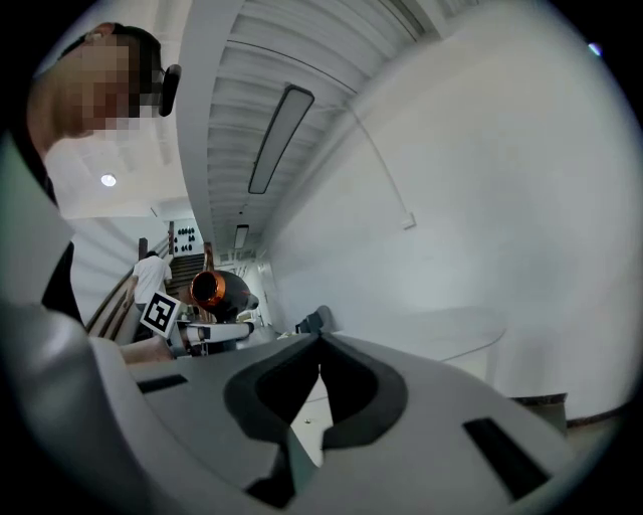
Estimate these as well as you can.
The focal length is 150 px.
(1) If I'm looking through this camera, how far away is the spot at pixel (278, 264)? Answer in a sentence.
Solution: Seen from the camera, the spot at pixel (278, 264) lies at a depth of 2802 mm.
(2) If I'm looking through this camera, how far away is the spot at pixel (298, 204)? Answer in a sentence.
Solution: Seen from the camera, the spot at pixel (298, 204) lies at a depth of 1968 mm.
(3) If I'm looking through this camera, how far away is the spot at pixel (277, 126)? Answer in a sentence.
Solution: Seen from the camera, the spot at pixel (277, 126) lies at a depth of 868 mm.
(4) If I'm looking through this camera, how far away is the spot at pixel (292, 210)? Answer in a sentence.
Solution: Seen from the camera, the spot at pixel (292, 210) lies at a depth of 2115 mm.
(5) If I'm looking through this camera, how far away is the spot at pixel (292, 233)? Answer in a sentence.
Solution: Seen from the camera, the spot at pixel (292, 233) lies at a depth of 2184 mm.
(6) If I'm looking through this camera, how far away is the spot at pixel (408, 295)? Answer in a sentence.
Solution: Seen from the camera, the spot at pixel (408, 295) lies at a depth of 930 mm.
